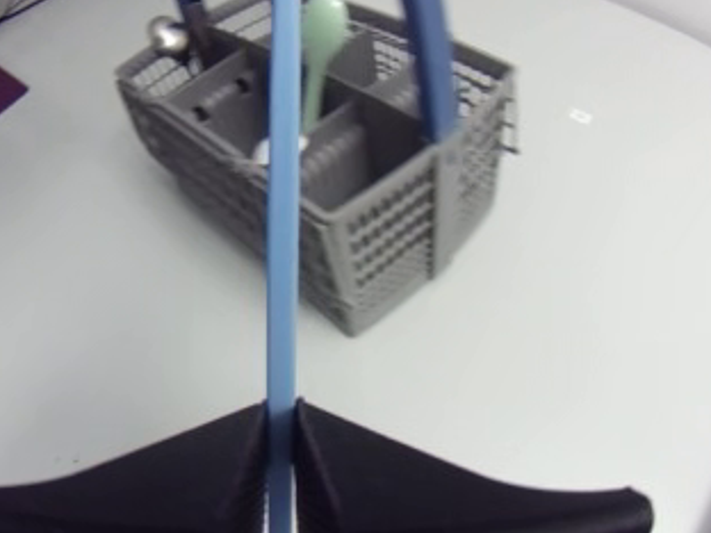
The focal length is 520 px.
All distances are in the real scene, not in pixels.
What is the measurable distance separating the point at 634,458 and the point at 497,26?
1.443ft

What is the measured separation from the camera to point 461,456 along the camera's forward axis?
0.264m

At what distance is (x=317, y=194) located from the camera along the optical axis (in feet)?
0.919

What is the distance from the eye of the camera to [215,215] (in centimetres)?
36.1

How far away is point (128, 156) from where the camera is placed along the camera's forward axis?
0.438 m

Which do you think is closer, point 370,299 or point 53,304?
point 370,299

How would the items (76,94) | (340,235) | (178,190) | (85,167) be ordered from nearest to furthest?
(340,235)
(178,190)
(85,167)
(76,94)

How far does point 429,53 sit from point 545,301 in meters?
0.182

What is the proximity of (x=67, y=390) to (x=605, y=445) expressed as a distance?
34.1cm

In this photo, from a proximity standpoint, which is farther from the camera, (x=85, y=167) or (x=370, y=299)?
(x=85, y=167)

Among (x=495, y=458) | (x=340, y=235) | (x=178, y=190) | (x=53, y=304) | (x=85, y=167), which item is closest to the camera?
(x=340, y=235)

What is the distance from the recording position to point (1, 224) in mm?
410

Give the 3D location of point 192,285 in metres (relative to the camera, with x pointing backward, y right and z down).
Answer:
(-0.345, -0.112, 0.013)

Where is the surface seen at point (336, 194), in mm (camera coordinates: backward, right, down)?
(-292, -11, -41)

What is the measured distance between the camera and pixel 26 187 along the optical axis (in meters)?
0.435

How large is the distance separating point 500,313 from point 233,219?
0.584 feet

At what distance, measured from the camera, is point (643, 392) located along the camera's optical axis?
27.1cm

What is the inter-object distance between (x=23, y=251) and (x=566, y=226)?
43.8 cm

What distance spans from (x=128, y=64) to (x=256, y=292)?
0.183 metres

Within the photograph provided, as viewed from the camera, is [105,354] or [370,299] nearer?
[370,299]

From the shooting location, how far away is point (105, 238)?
382 millimetres

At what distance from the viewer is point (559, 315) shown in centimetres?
30.7

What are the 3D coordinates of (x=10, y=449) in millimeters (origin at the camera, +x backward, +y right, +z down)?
(-282, -233, 127)
